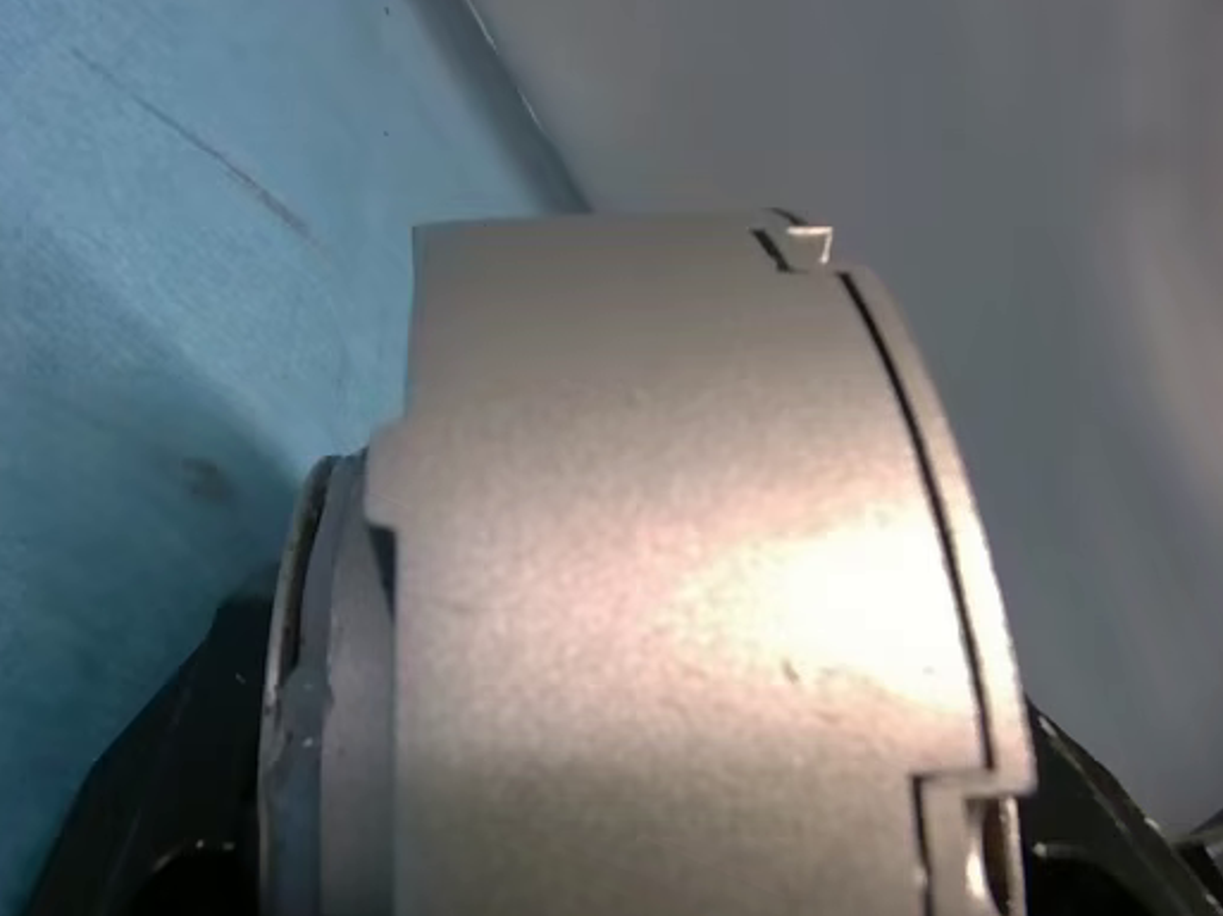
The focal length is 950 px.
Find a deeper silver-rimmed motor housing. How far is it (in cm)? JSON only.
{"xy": [675, 709], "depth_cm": 5.7}
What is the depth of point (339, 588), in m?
0.07
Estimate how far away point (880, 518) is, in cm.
6.2
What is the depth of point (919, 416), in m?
0.07
